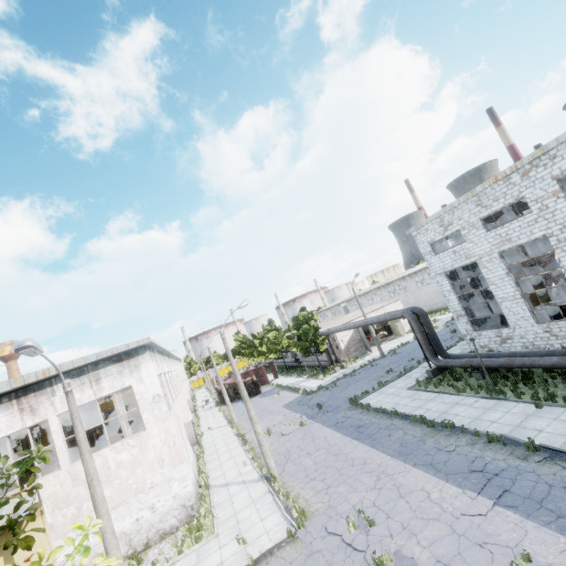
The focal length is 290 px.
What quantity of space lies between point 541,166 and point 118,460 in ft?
91.3

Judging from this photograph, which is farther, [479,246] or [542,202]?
[479,246]

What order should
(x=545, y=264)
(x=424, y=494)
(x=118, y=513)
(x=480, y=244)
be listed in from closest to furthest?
(x=424, y=494) < (x=118, y=513) < (x=480, y=244) < (x=545, y=264)

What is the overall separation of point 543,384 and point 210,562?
17.3 meters

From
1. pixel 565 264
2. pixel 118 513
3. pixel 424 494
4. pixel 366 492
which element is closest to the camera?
pixel 424 494

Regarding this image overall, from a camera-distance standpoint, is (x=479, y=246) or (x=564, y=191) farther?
(x=479, y=246)

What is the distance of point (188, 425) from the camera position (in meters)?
24.2

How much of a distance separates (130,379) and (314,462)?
37.9ft

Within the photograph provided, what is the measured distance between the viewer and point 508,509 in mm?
9118

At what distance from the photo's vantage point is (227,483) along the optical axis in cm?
1866

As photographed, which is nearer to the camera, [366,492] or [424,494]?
[424,494]

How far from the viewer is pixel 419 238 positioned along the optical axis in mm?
24822

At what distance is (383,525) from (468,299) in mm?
20134

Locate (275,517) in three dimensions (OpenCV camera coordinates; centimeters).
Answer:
(-34, 1064, 1326)

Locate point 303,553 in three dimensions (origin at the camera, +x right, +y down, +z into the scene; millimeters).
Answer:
(724, 9799, 10620)

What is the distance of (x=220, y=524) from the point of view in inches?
570

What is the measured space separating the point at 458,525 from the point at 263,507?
899cm

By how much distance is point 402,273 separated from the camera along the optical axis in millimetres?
62158

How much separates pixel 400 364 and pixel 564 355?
1504cm

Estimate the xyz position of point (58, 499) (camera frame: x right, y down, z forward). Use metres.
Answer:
(-11.08, 10.74, 14.38)

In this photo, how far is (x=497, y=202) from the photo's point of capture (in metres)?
18.7

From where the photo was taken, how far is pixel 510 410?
14.2 m

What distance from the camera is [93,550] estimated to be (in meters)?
14.3
